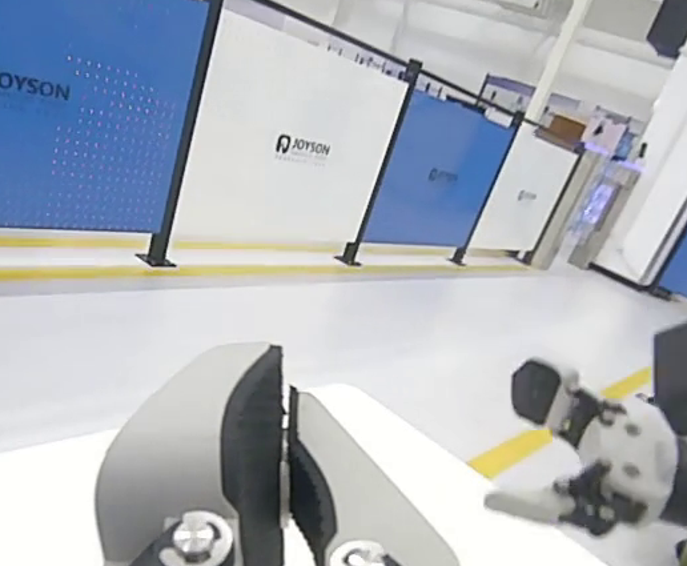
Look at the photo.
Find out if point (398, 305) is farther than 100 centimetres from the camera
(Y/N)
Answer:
Y
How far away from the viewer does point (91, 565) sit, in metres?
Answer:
~0.44 metres
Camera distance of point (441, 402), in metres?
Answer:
~2.48 metres
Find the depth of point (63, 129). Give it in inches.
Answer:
~88 inches
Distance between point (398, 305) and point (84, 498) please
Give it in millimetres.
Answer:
~2843 millimetres
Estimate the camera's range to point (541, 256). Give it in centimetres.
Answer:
~529 centimetres
